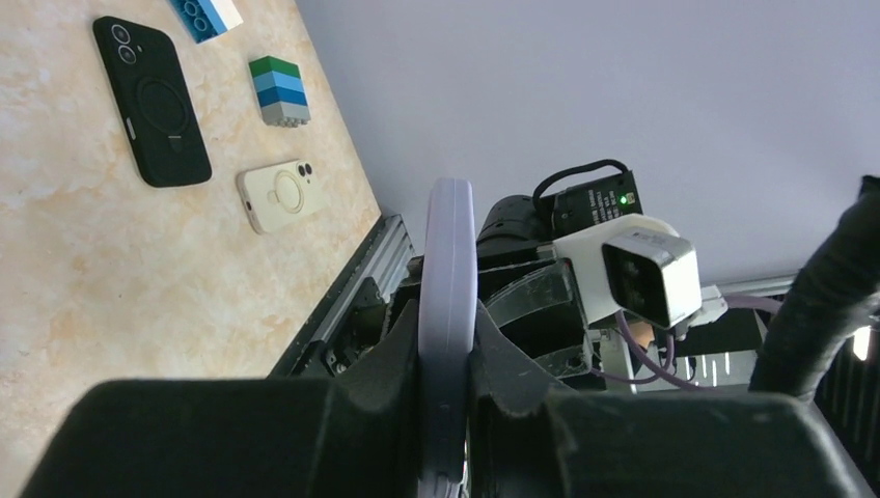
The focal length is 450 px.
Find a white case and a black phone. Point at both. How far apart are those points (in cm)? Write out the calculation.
White case: pixel (279, 189), depth ≈ 56.8 cm
Black phone: pixel (138, 54), depth ≈ 40.7 cm
Difference across the image ≈ 12.5 cm
Depth difference = 56.8 - 40.7 = 16.1 cm
Distance = √(difference across the image² + depth difference²) = √(12.5² + 16.1²) = 20.4 cm
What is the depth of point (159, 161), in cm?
40.9
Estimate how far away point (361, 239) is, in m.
0.77
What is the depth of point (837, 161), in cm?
73.0
